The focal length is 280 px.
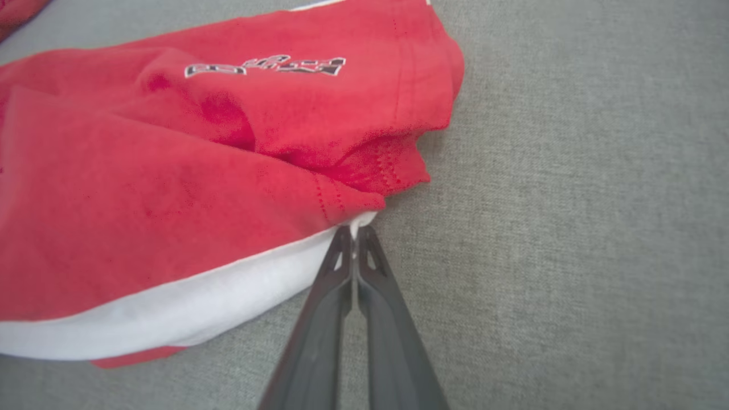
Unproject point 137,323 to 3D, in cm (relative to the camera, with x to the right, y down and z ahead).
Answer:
(-10.1, 4.3, 11.9)

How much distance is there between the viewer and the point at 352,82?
0.119 metres

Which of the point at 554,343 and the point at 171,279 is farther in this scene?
the point at 171,279

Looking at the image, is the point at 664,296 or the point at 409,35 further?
the point at 409,35

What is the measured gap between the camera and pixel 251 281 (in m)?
0.117

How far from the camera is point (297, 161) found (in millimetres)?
115

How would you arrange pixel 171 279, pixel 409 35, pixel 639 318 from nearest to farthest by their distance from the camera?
pixel 639 318 < pixel 171 279 < pixel 409 35

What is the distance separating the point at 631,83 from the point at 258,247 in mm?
180

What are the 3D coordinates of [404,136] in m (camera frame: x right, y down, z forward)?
(0.016, -0.037, 0.115)

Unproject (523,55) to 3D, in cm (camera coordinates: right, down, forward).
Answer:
(7.7, -8.3, 13.2)

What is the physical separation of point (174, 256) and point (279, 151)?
6.3 cm

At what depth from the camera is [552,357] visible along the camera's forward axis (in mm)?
93

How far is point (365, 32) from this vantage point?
0.488ft

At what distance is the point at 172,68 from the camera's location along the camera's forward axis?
13.2 centimetres

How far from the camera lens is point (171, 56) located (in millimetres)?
141

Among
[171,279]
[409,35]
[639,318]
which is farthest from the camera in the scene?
[409,35]

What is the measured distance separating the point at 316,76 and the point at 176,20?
0.528 ft

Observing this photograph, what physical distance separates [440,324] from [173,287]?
0.365 ft

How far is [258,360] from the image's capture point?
10.9 cm

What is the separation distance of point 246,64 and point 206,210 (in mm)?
93

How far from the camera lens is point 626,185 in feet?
0.343

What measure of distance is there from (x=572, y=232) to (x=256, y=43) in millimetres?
188
